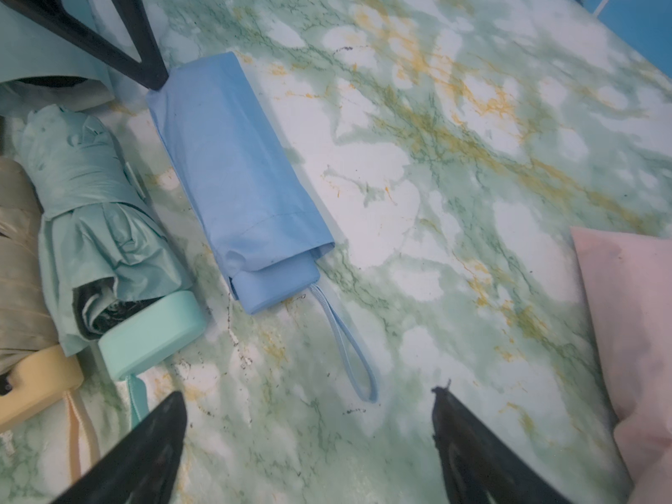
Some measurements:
Distance from the claw tips to the blue sleeve is estimated at 0.14 meters.
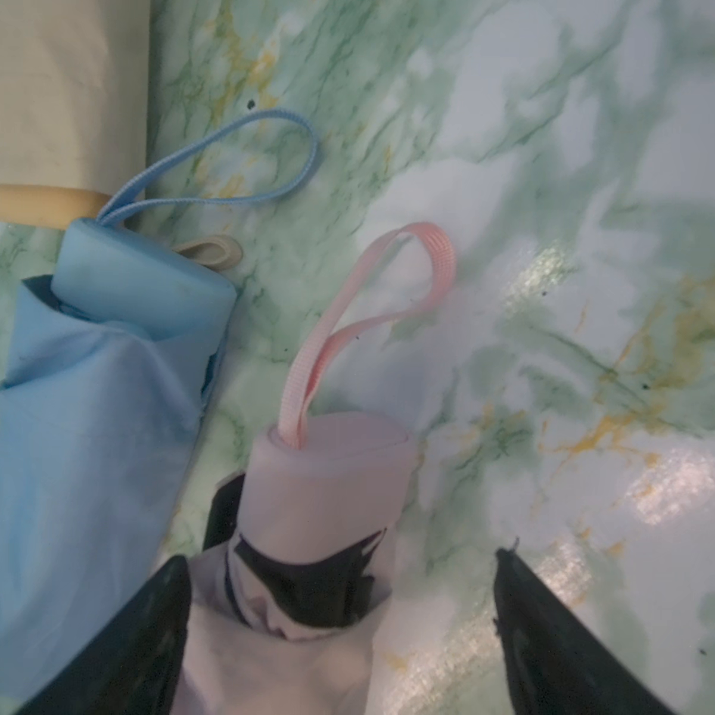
Distance from the claw tips to the beige sleeve is estimated at 0.15 meters.
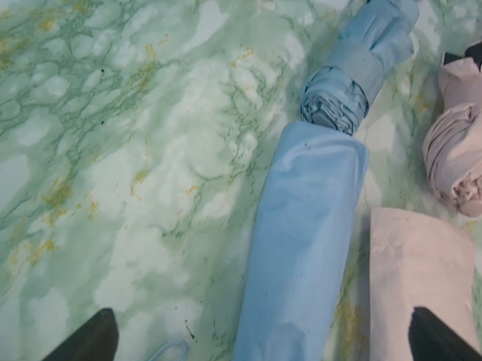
Distance from the claw tips to the smooth pale blue fabric sleeve at (301, 256) is estimated at 0.09 meters.
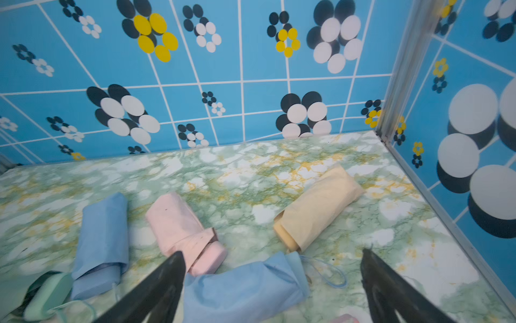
Distance from the claw tips to the umbrellas is estimated at 0.22 meters.
